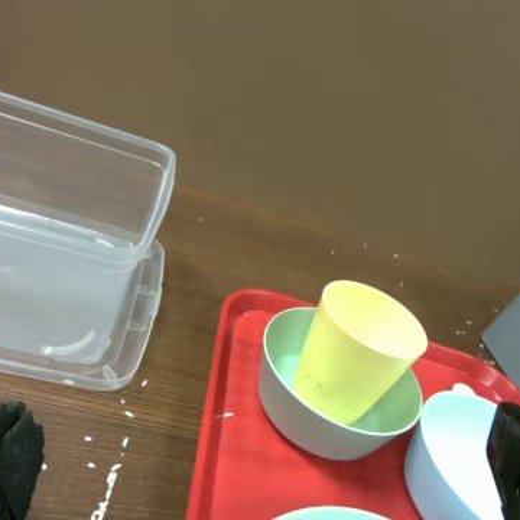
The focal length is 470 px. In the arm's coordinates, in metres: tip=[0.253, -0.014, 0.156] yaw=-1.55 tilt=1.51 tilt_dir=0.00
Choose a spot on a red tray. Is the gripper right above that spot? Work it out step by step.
Red tray: pixel (250, 441)
Where the gripper would land: below the picture
Gap right in the picture ≈ 0.053 m
Gap up in the picture ≈ 0.139 m
Picture right, in the arm's axes = (cos(yaw), sin(yaw)) = (cos(-1.55), sin(-1.55)) = (0.021, -1.000)
Picture up, in the arm's axes = (-sin(yaw), cos(yaw)) = (1.000, 0.021)
Move = gap right · picture right + gap up · picture up = 0.053 · (0.021, -1.000) + 0.139 · (1.000, 0.021) = (0.140, -0.050) m
Goal = tip + move = (0.253, -0.014) + (0.140, -0.050) = (0.393, -0.064) m
Length of the move = √(0.140² + (-0.050)²) = 0.149 m
Lined up (within 0.02 m)? 0.149 ≥ 0.02, so no
